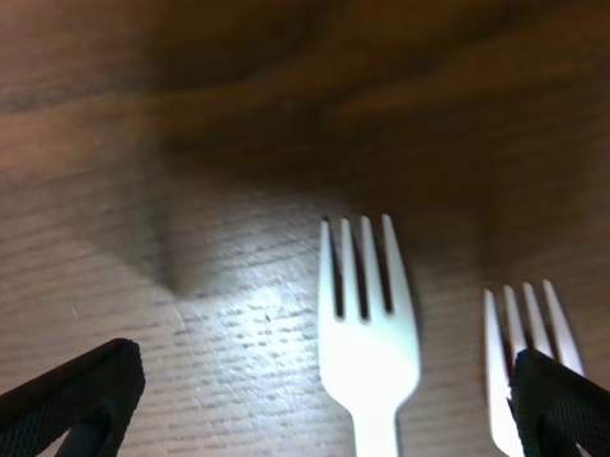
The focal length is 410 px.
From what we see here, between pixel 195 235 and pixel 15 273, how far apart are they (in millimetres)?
53

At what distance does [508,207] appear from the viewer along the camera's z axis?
0.328ft

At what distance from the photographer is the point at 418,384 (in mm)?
118

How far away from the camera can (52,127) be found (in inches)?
4.07

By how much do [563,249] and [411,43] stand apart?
6.4 centimetres

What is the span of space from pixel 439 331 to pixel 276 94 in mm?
76

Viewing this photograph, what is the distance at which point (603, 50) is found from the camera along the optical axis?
0.087m

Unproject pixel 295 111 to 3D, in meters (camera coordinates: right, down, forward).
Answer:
(-0.002, -0.028, 0.097)

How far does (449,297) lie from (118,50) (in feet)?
0.334

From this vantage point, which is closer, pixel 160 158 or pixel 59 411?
pixel 59 411

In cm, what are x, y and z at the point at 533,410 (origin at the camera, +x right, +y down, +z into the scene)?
(4.9, 3.9, 8.5)

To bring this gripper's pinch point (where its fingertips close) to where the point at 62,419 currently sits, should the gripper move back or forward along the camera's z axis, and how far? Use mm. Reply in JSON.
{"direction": "back", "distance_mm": 25}

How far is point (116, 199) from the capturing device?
0.354 feet

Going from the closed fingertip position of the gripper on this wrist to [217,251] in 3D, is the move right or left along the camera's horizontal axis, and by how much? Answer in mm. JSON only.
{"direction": "left", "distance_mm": 27}

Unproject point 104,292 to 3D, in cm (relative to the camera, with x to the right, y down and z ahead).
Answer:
(-5.6, 1.8, 11.7)

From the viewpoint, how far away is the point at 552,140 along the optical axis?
0.309 ft

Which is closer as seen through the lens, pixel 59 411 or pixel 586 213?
pixel 59 411

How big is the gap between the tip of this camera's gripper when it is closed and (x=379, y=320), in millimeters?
26

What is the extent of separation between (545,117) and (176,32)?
0.286 feet

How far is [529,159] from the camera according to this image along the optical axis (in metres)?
0.096

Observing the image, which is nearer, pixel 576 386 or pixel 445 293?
pixel 576 386

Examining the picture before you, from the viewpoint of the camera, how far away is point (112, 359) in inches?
3.42

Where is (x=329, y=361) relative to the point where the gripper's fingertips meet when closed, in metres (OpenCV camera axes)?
(0.003, 0.004, 0.023)

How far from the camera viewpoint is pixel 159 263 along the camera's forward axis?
0.113 m

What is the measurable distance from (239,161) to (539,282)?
84 millimetres
